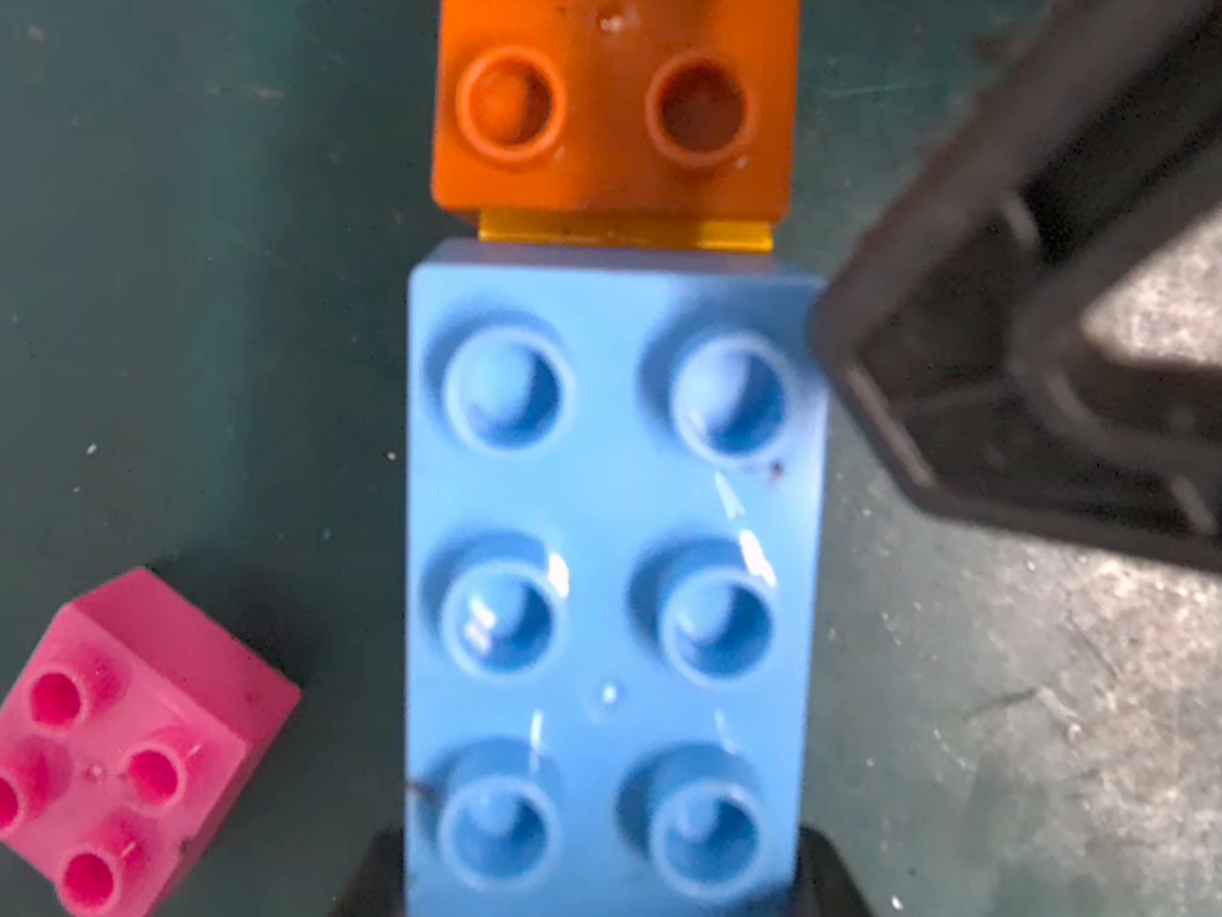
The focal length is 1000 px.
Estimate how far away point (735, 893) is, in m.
0.08
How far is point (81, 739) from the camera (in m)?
0.13
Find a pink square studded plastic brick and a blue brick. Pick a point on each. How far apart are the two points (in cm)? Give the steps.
Pink square studded plastic brick: pixel (127, 739), depth ≈ 13.2 cm
Blue brick: pixel (613, 379), depth ≈ 7.9 cm
Gap in the image plane ≈ 7.9 cm
Depth gap = 13.2 - 7.9 = 5.3 cm
Total distance = sqrt(gap in the image plane^2 + depth gap^2) = sqrt(7.9^2 + 5.3^2) = 9.5 cm
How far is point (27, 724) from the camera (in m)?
0.13
